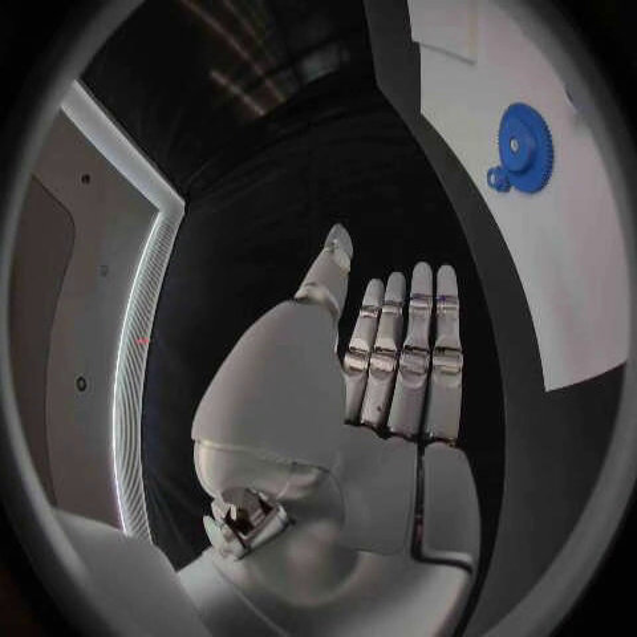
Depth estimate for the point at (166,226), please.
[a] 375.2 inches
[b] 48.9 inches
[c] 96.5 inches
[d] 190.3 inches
b
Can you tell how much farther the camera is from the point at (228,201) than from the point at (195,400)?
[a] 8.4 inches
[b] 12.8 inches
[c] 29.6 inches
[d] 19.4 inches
b
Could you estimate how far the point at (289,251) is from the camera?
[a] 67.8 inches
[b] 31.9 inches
b
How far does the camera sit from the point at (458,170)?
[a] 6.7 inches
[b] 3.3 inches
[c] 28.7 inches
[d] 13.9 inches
a
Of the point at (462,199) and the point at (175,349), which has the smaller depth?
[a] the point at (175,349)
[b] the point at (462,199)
b
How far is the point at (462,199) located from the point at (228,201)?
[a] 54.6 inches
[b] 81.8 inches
a
